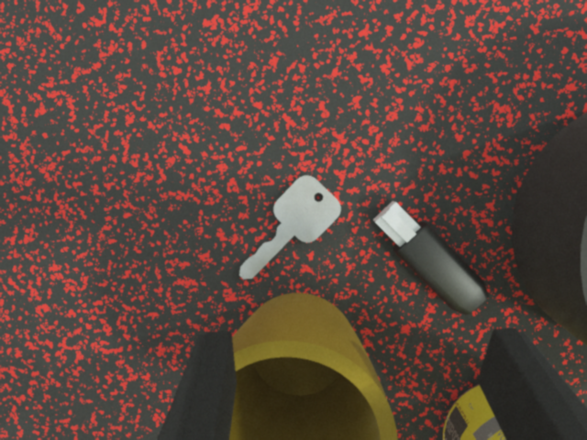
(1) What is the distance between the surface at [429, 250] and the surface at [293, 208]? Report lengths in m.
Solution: around 0.059 m
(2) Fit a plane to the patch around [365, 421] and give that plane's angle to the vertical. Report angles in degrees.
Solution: around 4°
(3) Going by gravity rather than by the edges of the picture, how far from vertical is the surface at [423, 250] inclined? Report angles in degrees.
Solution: around 90°
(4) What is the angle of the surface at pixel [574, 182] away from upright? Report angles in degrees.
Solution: around 3°
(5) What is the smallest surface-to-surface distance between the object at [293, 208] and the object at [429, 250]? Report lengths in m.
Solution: around 0.014 m
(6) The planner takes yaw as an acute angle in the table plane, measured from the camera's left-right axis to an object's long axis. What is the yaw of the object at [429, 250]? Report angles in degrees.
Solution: around 45°
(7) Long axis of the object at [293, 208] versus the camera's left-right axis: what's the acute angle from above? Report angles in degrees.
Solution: around 46°
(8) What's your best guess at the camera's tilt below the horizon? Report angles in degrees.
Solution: around 82°
